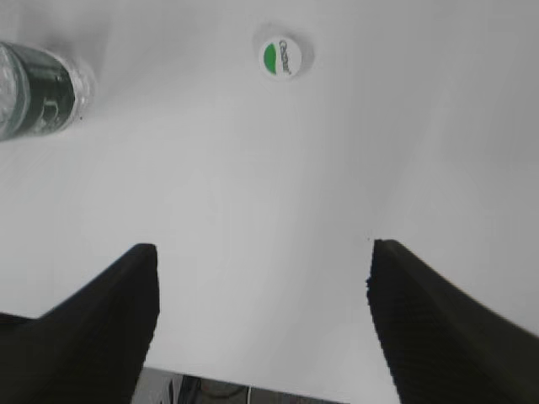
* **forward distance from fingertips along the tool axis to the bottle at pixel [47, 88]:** 6 inches
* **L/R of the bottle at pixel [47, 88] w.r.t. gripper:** left
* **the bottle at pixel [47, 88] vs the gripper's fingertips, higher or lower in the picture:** higher
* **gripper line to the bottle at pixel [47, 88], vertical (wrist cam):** up: 1 inch
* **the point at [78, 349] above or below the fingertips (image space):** below
